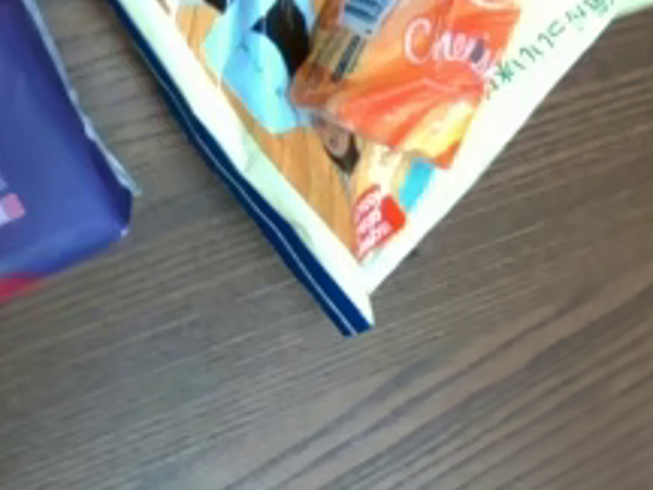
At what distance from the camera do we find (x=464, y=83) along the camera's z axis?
281 millimetres

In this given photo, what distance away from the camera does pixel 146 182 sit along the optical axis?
0.325 meters

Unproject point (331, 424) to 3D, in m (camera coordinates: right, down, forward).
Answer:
(0.002, 0.067, 0.360)

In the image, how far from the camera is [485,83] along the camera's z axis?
28.4 cm

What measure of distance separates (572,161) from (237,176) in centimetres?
14.0

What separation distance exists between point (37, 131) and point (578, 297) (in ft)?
0.707

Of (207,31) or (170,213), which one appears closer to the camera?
(207,31)

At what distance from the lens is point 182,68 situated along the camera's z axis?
277 mm

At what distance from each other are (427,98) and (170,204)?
97 millimetres

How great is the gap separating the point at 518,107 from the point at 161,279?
12.9cm

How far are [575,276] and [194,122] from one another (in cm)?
16.8

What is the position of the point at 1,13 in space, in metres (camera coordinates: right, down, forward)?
(-0.083, -0.058, 0.251)

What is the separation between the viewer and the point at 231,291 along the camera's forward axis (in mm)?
340

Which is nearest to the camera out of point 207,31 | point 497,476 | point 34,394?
point 207,31

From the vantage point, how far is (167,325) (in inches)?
13.21

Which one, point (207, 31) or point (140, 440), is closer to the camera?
point (207, 31)

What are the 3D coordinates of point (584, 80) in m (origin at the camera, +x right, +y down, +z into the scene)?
(0.093, -0.059, 0.361)

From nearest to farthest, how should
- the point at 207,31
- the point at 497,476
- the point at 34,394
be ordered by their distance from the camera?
the point at 207,31
the point at 34,394
the point at 497,476

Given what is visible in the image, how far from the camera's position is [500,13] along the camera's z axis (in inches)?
10.91

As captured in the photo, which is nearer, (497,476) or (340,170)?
(340,170)

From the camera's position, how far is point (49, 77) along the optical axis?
262mm

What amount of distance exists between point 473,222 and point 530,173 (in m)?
0.028

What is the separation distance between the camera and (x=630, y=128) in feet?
1.213
